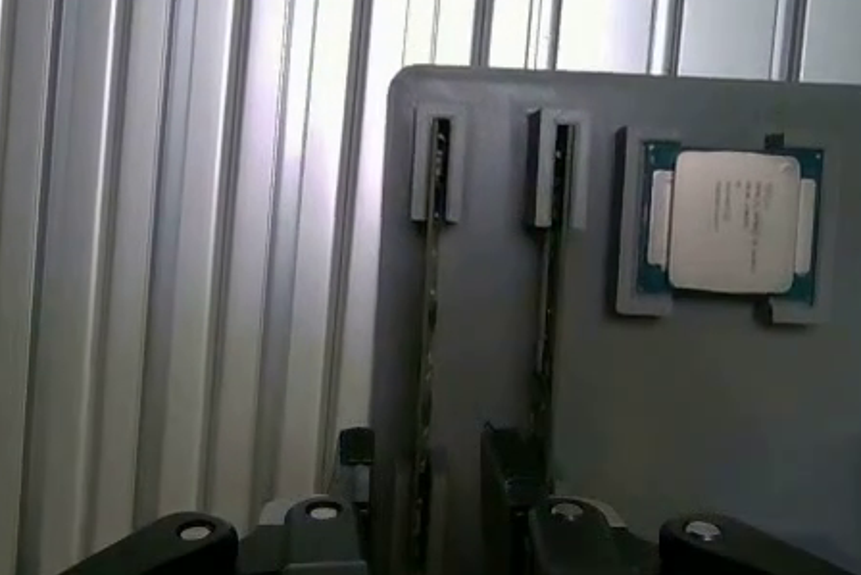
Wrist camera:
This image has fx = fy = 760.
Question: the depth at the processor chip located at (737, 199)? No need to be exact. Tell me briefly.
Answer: The processor chip located at (737, 199) lies at roughly 22 centimetres from the camera.

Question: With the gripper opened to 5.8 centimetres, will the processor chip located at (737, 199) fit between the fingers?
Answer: Yes.

